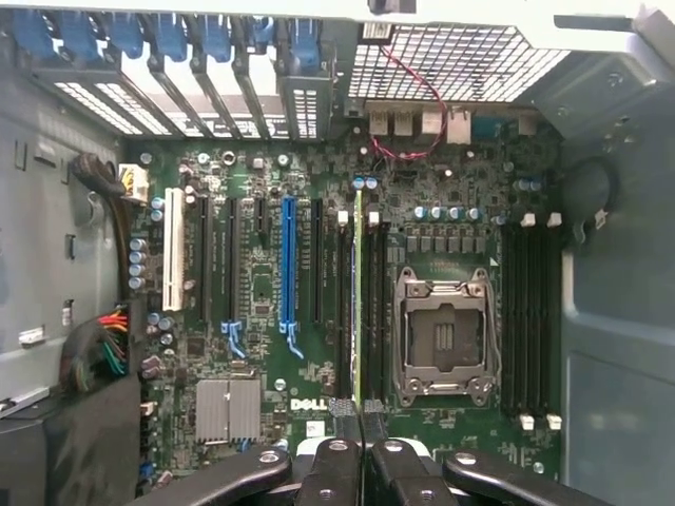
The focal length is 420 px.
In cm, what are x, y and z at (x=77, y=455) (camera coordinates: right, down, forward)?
(-13.1, 10.0, 20.7)

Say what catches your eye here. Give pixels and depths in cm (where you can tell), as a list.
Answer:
- empty CPU socket (443, 332): 31.1 cm
- bright-blue slot strip (287, 264): 30.2 cm
- ram (359, 285)

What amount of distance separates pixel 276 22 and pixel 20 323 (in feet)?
0.630

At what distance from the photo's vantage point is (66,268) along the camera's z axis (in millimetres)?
242

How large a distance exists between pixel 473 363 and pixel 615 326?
0.318 feet

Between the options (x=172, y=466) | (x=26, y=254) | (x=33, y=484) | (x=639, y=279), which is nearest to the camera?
(x=33, y=484)

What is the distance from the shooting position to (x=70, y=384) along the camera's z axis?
9.07 inches

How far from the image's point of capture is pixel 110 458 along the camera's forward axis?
0.782 ft

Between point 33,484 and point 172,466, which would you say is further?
point 172,466

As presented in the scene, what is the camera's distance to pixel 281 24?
19.1 centimetres

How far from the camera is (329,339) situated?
310 millimetres

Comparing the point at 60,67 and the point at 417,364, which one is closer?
the point at 60,67

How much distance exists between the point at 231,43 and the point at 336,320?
7.59 inches

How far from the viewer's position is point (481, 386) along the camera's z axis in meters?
0.309

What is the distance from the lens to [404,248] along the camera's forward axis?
1.030ft

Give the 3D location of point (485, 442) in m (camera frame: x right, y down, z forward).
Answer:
(0.113, 0.140, 0.314)

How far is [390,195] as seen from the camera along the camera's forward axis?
315mm

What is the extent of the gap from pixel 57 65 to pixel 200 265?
0.145 m
